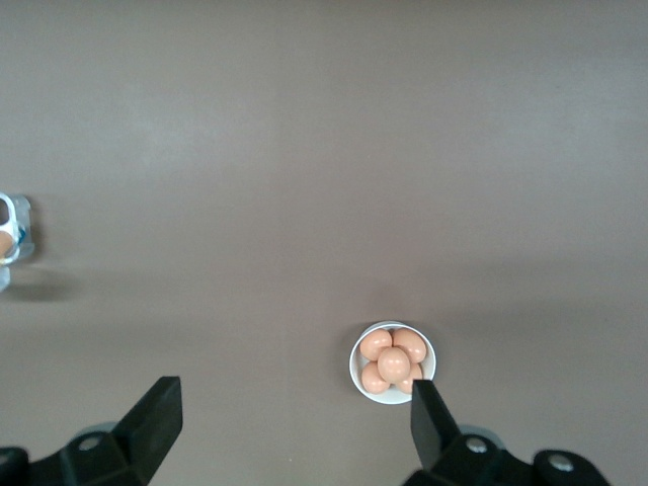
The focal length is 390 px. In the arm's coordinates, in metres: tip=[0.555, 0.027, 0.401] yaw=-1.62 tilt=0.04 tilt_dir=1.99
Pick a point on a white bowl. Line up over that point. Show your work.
White bowl: at (392, 397)
Where the gripper would land: (326, 248)
Error right in the image ≈ 0.091 m
Error up in the image ≈ -0.206 m
Image right, in the arm's axes = (cos(yaw), sin(yaw)) = (cos(-1.62), sin(-1.62)) = (-0.049, -0.999)
Image up, in the arm's axes = (-sin(yaw), cos(yaw)) = (0.999, -0.049)
Move = error right × image right + error up × image up = 0.091 × (-0.049, -0.999) + (-0.206) × (0.999, -0.049) = (-0.210, -0.081) m
Goal = tip + move = (0.555, 0.027) + (-0.210, -0.081) = (0.345, -0.054) m
Length of the move = √((-0.210)² + (-0.081)²) = 0.225 m
Lined up already (within 0.02 m)? 0.225 ≥ 0.02, so no
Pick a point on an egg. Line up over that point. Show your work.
Egg: at (375, 343)
Where the gripper would land: (326, 248)
Error right in the image ≈ 0.066 m
Error up in the image ≈ -0.126 m
Image right, in the arm's axes = (cos(yaw), sin(yaw)) = (cos(-1.62), sin(-1.62)) = (-0.049, -0.999)
Image up, in the arm's axes = (-sin(yaw), cos(yaw)) = (0.999, -0.049)
Move = error right × image right + error up × image up = 0.066 × (-0.049, -0.999) + (-0.126) × (0.999, -0.049) = (-0.129, -0.060) m
Goal = tip + move = (0.555, 0.027) + (-0.129, -0.060) = (0.426, -0.033) m
Length of the move = √((-0.129)² + (-0.060)²) = 0.142 m
Lined up already (within 0.02 m)? 0.142 ≥ 0.02, so no
